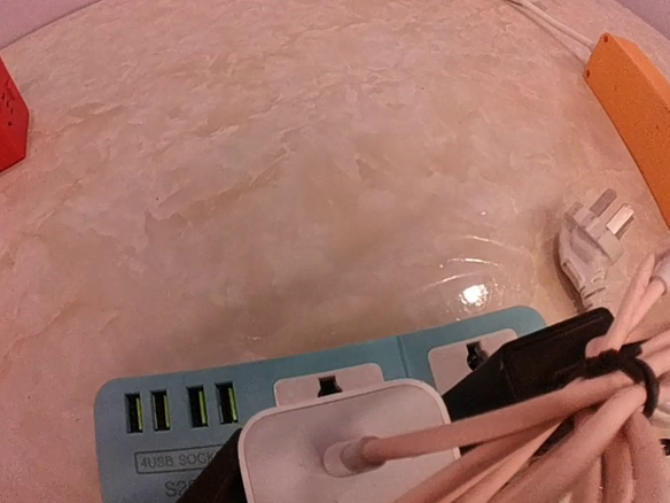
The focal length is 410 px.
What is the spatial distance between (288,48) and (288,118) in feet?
0.254

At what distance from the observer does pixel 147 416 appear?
0.116 meters

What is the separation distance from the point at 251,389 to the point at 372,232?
9.3 centimetres

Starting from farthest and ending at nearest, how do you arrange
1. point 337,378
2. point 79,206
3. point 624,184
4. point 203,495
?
point 624,184 → point 79,206 → point 337,378 → point 203,495

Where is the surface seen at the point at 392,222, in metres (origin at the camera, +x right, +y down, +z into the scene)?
(0.027, -0.014, 0.187)

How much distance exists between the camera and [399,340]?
0.421ft

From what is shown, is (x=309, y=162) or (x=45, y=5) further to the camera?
(x=45, y=5)

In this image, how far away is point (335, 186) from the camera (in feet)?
0.643

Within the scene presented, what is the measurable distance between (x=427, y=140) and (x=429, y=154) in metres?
0.011

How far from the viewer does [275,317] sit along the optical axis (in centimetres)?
16.1

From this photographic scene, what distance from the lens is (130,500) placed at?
100mm

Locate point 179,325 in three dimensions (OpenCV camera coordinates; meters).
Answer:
(-0.064, 0.030, 0.157)

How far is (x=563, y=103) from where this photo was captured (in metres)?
0.247

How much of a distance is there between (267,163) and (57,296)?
124mm

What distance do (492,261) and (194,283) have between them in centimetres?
13.4

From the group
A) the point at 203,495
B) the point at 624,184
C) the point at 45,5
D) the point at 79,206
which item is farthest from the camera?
the point at 45,5

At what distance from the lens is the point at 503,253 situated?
18.1cm

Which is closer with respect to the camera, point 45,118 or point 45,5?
point 45,118

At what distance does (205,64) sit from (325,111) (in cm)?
9.7

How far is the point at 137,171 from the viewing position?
197 mm

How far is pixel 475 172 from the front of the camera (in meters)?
0.206

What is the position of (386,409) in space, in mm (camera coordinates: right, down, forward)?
(10, 32, 77)

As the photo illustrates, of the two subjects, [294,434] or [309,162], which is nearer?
[294,434]
